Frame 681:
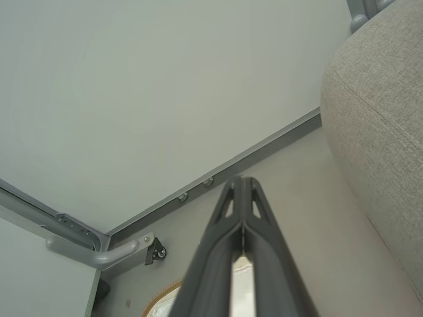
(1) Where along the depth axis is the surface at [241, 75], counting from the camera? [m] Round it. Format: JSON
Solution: {"value_m": 0.60}
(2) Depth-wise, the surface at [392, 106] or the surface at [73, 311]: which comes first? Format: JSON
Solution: {"value": "surface at [392, 106]"}
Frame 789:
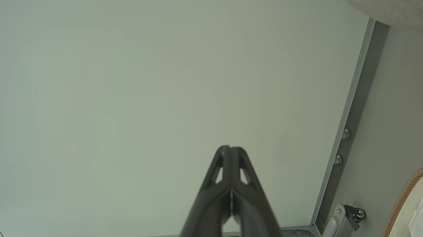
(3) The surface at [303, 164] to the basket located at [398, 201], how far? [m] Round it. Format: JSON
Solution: {"value_m": 0.37}
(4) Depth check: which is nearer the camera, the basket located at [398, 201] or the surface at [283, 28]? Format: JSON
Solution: {"value": "basket located at [398, 201]"}
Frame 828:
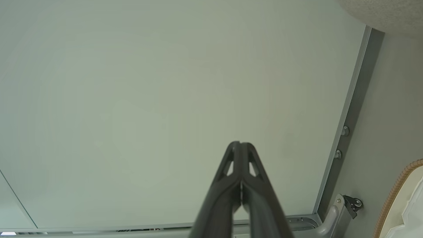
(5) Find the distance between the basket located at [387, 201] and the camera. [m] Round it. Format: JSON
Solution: {"value_m": 0.38}
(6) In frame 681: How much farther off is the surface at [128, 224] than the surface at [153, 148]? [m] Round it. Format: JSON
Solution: {"value_m": 0.17}
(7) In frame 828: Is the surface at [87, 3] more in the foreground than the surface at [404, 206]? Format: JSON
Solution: {"value": false}
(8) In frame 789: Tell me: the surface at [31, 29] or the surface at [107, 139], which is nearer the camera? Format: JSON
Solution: {"value": "surface at [31, 29]"}
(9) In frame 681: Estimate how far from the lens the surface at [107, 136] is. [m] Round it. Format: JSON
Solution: {"value_m": 0.67}
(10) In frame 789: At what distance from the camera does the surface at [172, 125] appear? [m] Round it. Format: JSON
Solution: {"value_m": 0.68}
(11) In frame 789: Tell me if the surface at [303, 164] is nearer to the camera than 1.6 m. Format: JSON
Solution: {"value": true}
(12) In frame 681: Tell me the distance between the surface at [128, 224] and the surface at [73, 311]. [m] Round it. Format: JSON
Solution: {"value_m": 0.28}
